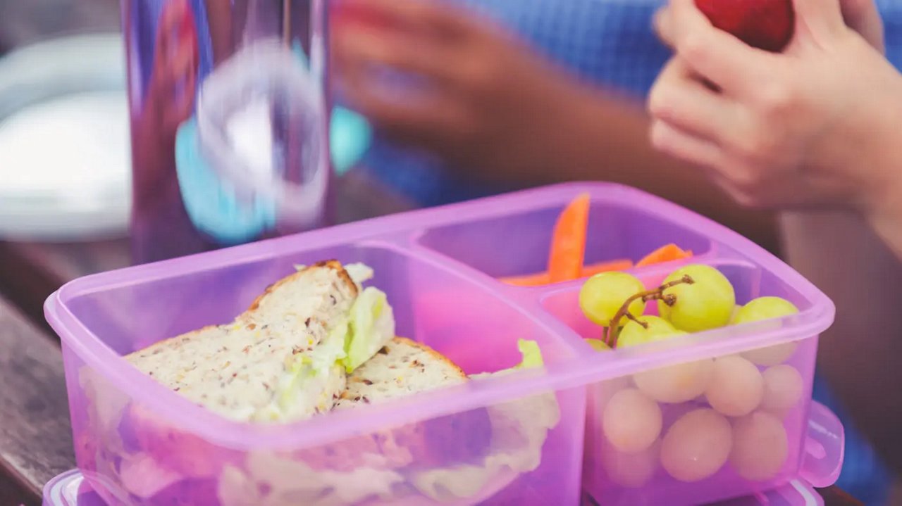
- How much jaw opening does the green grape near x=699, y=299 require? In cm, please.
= 2.0
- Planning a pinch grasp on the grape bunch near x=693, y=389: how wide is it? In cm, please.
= 6.9
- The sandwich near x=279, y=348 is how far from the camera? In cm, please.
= 44.8
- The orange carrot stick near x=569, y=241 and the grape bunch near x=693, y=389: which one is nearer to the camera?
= grape bunch
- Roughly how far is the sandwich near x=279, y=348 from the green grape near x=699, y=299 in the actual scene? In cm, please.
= 12.5
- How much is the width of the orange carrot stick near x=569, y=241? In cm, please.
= 1.1
